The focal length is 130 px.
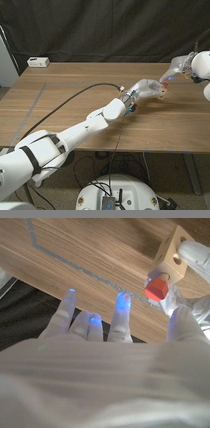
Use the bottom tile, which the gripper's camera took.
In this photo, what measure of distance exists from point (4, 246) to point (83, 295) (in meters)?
0.311

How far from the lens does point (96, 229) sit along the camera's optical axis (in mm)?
307

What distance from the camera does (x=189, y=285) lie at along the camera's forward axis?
0.333 meters

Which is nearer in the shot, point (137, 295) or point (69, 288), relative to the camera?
point (137, 295)

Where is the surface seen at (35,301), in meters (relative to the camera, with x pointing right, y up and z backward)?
(-0.329, 0.095, -0.623)

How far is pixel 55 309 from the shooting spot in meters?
0.629

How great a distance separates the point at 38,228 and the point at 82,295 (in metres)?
0.241

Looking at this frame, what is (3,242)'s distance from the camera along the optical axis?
0.456 m

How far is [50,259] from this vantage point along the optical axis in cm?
43.9

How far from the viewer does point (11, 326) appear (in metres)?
0.569

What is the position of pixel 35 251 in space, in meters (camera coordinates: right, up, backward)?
(-0.227, 0.217, -0.436)

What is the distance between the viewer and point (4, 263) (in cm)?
55.2

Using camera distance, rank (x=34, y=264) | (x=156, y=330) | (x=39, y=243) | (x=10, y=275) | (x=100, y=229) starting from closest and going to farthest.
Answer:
(x=100, y=229) → (x=39, y=243) → (x=34, y=264) → (x=156, y=330) → (x=10, y=275)

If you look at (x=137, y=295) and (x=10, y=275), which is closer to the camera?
(x=137, y=295)

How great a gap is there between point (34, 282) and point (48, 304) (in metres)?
0.108

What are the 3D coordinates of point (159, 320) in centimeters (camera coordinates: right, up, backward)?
(20.6, 0.9, -48.6)

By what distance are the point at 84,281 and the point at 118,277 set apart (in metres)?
0.131

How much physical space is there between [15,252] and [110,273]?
36.0 cm

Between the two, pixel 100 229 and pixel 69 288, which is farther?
pixel 69 288

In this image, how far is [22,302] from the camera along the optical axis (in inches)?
24.00

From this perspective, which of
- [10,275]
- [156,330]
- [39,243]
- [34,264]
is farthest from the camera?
[10,275]

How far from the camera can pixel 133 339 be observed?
661 mm

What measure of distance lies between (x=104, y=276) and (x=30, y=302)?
407 millimetres
